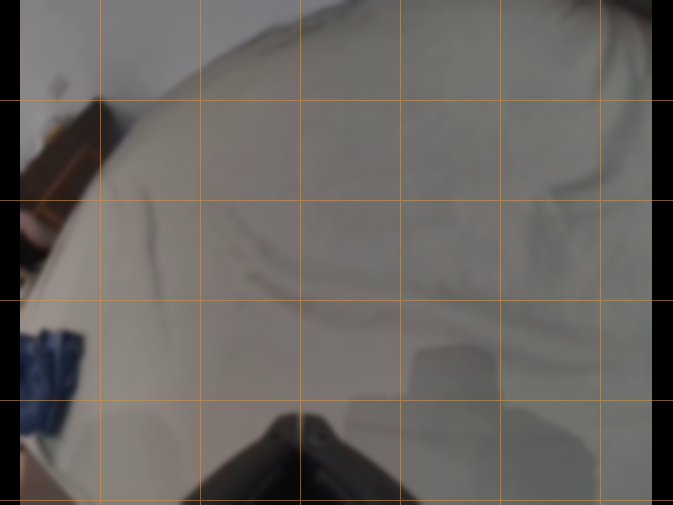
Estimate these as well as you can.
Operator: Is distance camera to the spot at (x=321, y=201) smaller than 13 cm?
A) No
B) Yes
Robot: A)
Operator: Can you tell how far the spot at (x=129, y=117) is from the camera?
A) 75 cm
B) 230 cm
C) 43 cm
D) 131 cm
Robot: D)
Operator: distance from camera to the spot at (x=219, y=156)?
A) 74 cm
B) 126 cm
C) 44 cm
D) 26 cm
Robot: C)
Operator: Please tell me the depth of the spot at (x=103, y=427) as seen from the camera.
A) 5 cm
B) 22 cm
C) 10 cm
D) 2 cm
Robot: B)
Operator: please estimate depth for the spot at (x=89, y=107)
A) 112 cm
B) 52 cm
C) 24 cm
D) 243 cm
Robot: A)
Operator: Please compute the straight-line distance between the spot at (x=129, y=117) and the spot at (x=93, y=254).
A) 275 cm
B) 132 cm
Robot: B)
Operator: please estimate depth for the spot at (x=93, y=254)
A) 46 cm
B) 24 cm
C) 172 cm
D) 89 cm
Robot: A)
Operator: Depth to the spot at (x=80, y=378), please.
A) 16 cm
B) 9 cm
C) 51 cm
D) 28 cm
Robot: D)
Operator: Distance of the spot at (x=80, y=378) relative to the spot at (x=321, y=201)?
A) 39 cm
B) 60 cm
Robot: A)
